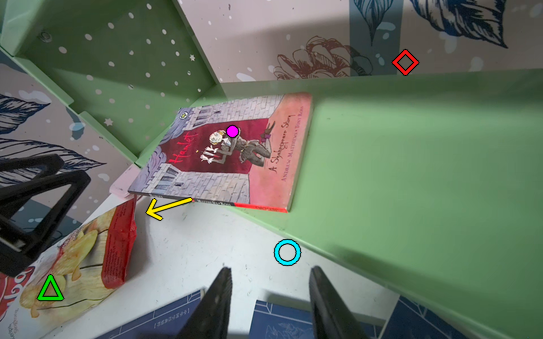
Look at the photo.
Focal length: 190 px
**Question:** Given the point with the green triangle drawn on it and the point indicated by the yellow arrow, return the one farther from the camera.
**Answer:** The point indicated by the yellow arrow is the more distant one.

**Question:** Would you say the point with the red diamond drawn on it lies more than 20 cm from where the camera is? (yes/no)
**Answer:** Yes.

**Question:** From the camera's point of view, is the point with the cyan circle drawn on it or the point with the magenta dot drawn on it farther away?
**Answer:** It's the point with the cyan circle drawn on it.

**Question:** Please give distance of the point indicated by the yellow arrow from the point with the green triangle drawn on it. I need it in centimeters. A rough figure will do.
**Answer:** approx 16 cm

